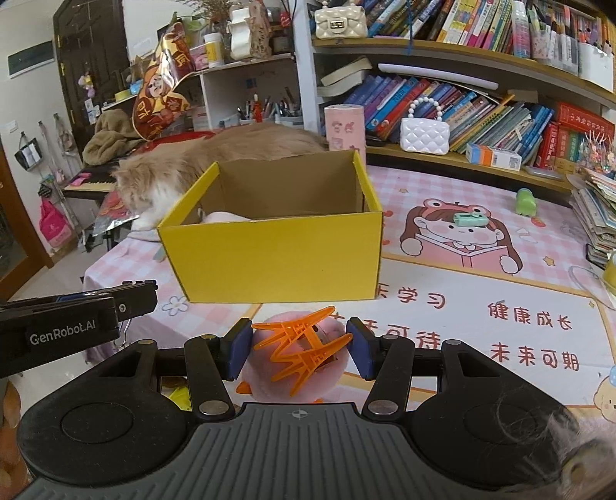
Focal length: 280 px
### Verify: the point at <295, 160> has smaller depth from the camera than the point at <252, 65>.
Yep

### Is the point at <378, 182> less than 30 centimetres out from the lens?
Nope

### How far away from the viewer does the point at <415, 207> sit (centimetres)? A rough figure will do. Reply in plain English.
The point at <415, 207> sits about 50 centimetres away.

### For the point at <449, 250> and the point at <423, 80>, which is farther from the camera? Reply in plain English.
The point at <423, 80>, I'd say.

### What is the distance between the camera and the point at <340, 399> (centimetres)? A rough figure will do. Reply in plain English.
24 centimetres from the camera.

